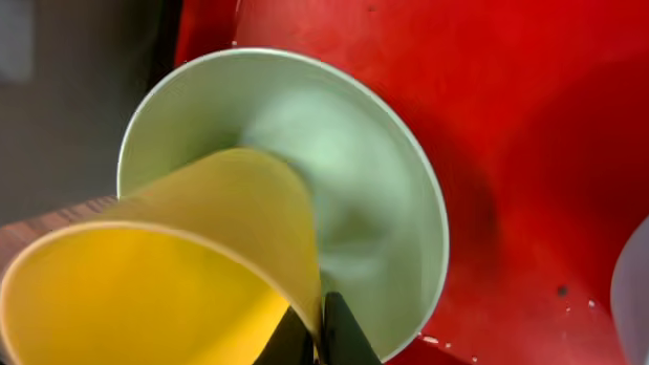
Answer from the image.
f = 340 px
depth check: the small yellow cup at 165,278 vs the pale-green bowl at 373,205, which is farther The pale-green bowl
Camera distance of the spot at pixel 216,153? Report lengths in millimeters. Approximately 135 mm
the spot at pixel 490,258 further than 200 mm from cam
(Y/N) N
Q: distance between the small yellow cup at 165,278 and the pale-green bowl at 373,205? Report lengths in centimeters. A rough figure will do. Approximately 8 cm
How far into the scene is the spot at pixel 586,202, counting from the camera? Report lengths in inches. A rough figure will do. Approximately 5 in
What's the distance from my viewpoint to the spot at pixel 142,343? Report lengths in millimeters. Approximately 106 mm
